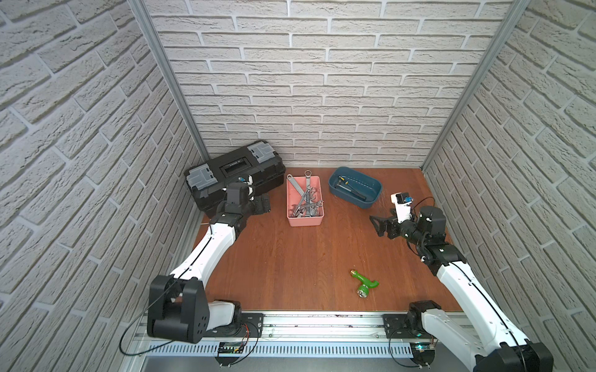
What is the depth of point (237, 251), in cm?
92.5
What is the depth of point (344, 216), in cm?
103.6
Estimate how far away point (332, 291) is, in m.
0.830
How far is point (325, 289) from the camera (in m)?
0.834
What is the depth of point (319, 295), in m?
0.819
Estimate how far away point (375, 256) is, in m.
0.913
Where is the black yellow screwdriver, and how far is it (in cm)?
(341, 177), 115.7 cm
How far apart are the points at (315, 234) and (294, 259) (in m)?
0.146
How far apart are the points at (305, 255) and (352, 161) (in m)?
0.603
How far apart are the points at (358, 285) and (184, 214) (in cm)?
80.9
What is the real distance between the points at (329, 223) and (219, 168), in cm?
54.2
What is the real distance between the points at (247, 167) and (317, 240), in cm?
43.7
